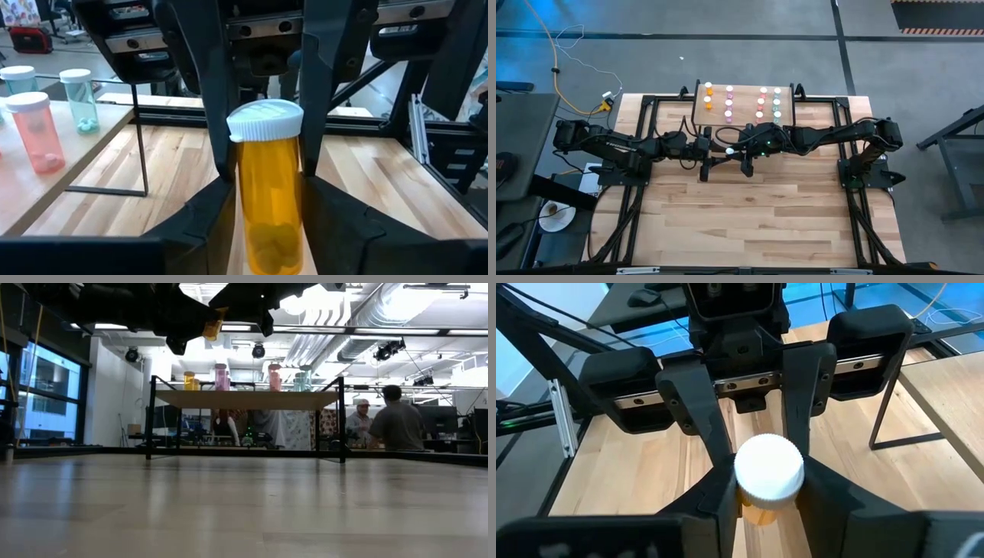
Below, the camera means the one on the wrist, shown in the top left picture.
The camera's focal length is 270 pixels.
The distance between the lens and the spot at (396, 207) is 42.3 cm.
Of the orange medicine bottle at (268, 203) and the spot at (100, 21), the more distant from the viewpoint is the spot at (100, 21).
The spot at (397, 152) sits 57.6 cm from the camera.
